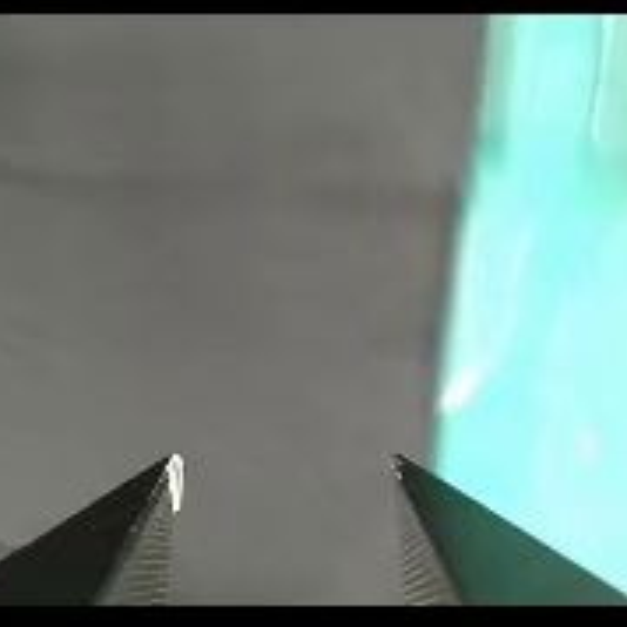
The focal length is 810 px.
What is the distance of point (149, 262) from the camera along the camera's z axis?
31.2 cm

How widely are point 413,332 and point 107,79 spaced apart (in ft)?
0.476

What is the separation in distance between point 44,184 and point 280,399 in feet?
0.412

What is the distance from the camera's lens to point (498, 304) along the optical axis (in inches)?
11.67

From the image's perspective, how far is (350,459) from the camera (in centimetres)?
32.8

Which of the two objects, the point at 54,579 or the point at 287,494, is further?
the point at 287,494

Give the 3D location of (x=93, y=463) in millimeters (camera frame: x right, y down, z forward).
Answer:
(-99, 67, 354)

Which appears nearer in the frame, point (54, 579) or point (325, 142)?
point (54, 579)

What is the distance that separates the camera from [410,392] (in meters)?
0.313

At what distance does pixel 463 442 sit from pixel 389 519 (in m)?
0.048

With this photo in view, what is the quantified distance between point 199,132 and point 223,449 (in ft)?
0.430

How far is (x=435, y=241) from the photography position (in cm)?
29.2

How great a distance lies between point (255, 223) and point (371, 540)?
14.3cm

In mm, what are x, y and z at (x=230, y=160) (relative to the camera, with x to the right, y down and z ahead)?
(-30, -55, 291)

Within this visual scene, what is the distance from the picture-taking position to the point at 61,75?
293 millimetres

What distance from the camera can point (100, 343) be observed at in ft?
1.083

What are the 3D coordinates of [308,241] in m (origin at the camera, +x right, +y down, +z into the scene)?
(-0.002, -0.026, 0.298)

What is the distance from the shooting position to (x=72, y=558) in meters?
0.114

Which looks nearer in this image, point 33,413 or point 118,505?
point 118,505

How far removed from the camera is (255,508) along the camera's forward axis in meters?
0.344
